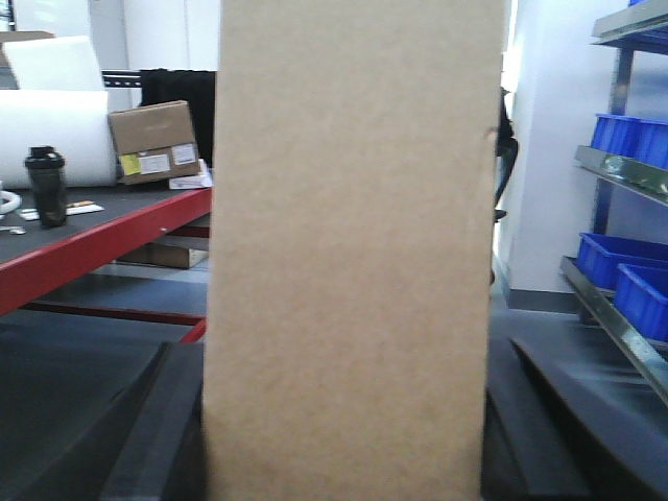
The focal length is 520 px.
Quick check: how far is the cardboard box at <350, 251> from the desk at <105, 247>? Straight line: 145.7cm.
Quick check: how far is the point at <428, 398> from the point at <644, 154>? Straight line: 197.4cm.
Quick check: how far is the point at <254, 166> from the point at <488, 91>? Straight line: 3.8cm.
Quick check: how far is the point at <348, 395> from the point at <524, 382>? Straight line: 3.0cm.
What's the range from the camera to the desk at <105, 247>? 139.7cm, roughly.
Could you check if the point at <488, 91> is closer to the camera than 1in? No.
